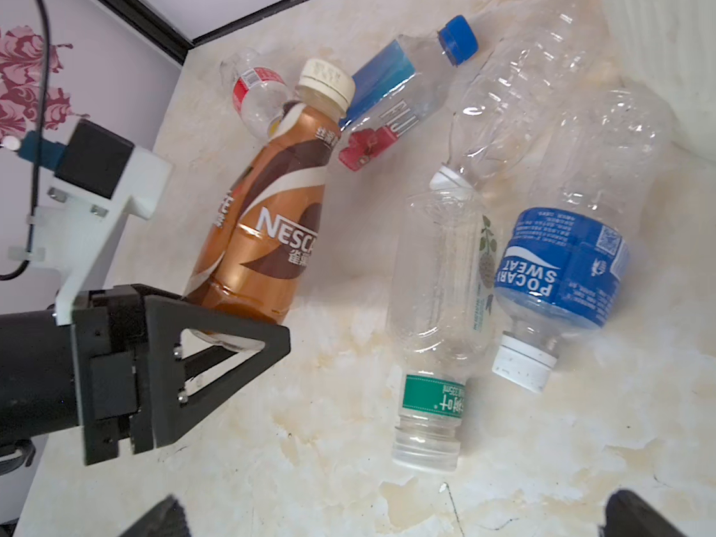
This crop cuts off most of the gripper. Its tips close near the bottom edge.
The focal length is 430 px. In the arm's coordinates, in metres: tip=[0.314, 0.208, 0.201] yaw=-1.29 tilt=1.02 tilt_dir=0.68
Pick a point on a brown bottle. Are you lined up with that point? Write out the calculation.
Brown bottle: at (264, 219)
Going straight down, the gripper lands at: (578, 504)
Error right in the picture: about -0.119 m
Error up in the picture: about 0.134 m
Picture right, in the arm's axes = (cos(yaw), sin(yaw)) = (cos(-1.29), sin(-1.29)) = (0.277, -0.961)
Picture up, in the arm's axes = (-sin(yaw), cos(yaw)) = (0.961, 0.277)
Move = error right * picture right + error up * picture up = -0.119 * (0.277, -0.961) + 0.134 * (0.961, 0.277) = (0.096, 0.151) m
Goal = tip + move = (0.314, 0.208) + (0.096, 0.151) = (0.410, 0.359) m
Distance to move = sqrt(0.096^2 + 0.151^2) = 0.179 m
Lined up (within 0.02 m)? 0.179 >= 0.02, so no
